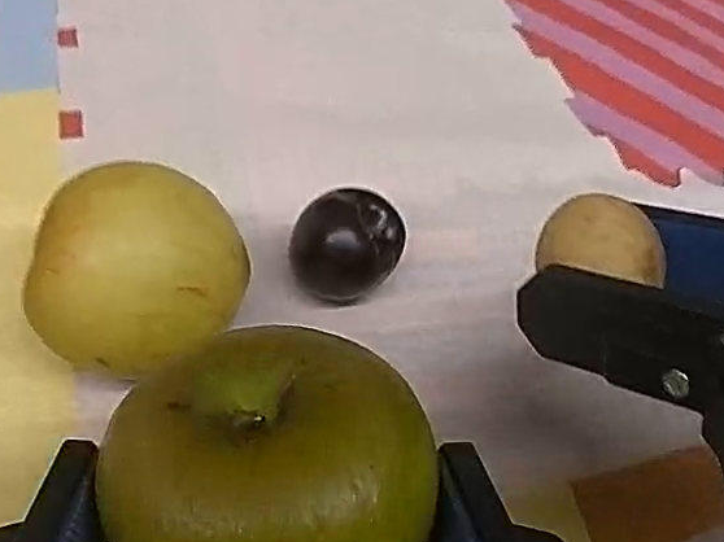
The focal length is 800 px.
### Which would turn out longer in real life, the yellow apple near (136, 279) or the dark plum?
the yellow apple

### With respect to the picture, does the patchwork cloth near (277, 52) head down or up to reach the green apple near (266, 486)?
down

### What should the robot do to move the green apple near (266, 486) to where the yellow apple near (136, 279) is? Give the distances along the camera's left/right, up/down and forward/back. Roughly is fine.
3 centimetres to the left, 2 centimetres up, 6 centimetres forward

### Considering only the image's vertical axis, to reach the dark plum, which way does the patchwork cloth near (277, 52) need to move?
down

